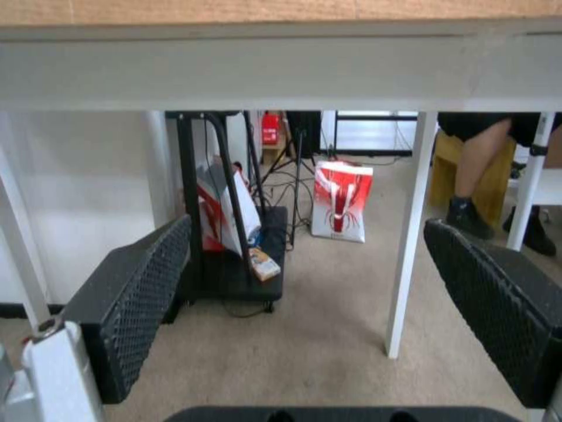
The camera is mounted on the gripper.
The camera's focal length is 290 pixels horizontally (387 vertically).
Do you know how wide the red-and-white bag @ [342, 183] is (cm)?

about 25.9 cm

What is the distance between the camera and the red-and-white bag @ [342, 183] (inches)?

about 56.7 in

